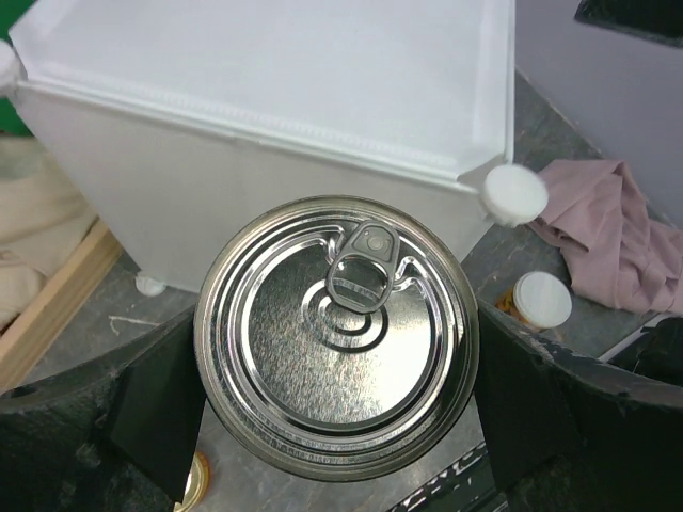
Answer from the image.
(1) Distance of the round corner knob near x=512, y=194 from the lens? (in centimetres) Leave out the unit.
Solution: 23
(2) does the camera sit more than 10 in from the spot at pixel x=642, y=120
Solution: yes
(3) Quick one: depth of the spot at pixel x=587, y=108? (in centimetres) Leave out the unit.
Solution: 73
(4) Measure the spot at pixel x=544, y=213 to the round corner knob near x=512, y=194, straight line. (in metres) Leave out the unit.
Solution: 0.39
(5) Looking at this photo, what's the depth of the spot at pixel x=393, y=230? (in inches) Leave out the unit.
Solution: 5
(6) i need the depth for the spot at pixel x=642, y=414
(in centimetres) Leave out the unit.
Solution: 5
